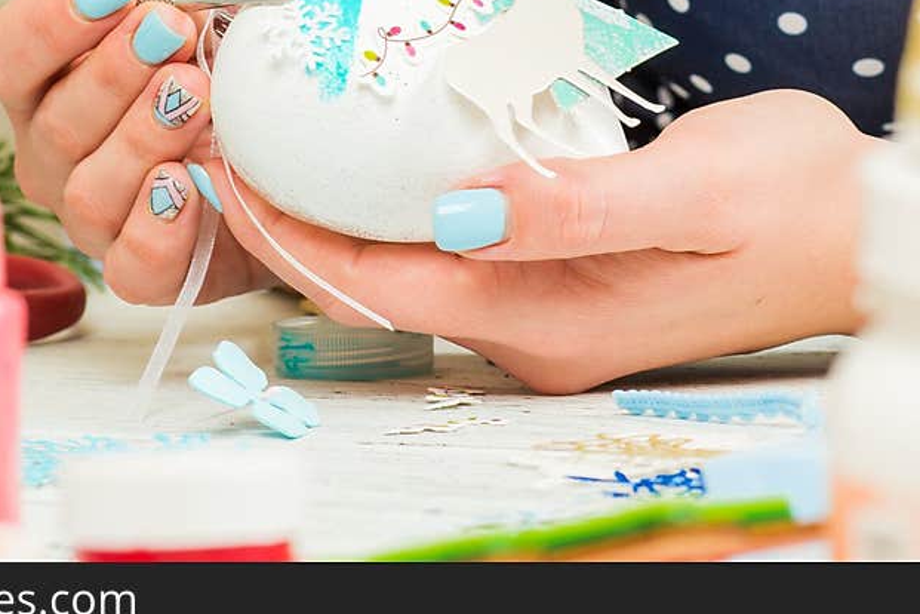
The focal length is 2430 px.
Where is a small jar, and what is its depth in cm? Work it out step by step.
Location: (184, 506)
Endpoints: (62, 509), (300, 503)
Span in pixels = sqrt((300 - 62)^2 + (509 - 503)^2) = 238 px
Actual span: about 4.7 cm
Distance from the camera = focal length * actual span / span in pixels = 2430 * 4.7 / 238 = 48.0 cm
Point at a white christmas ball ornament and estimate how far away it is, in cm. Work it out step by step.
Location: (408, 73)
Endpoints: (217, 126), (665, 37)
Span in pixels = sqrt((665 - 217)^2 + (126 - 37)^2) = 457 px
Actual span: about 13.1 cm
Distance from the camera = focal length * actual span / span in pixels = 2430 * 13.1 / 457 = 69.7 cm
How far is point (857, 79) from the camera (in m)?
0.860
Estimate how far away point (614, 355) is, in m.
0.730
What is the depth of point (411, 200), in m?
0.692
